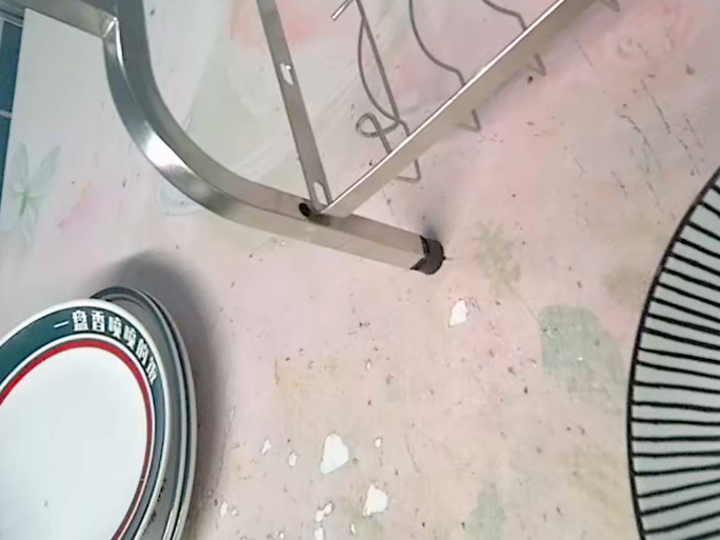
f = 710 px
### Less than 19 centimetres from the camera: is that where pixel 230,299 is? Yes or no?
No

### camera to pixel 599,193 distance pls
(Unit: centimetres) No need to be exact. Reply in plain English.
29 centimetres, roughly.

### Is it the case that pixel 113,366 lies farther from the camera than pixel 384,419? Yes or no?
Yes

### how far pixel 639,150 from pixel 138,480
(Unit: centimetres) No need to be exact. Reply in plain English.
I get 35 centimetres.

